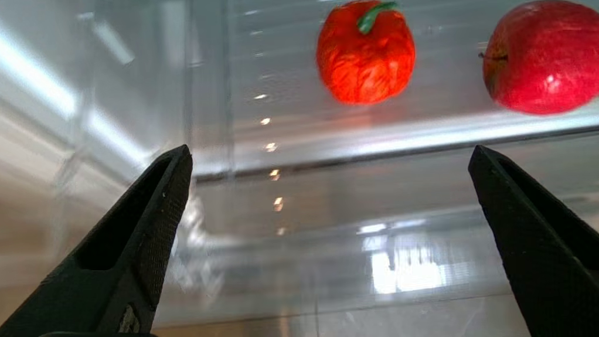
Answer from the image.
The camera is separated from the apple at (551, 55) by 241 millimetres.
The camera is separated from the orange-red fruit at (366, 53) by 270 millimetres.
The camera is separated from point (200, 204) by 347 millimetres.
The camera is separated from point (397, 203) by 336 millimetres.
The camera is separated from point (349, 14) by 280 millimetres.
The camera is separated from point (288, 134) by 314 millimetres.
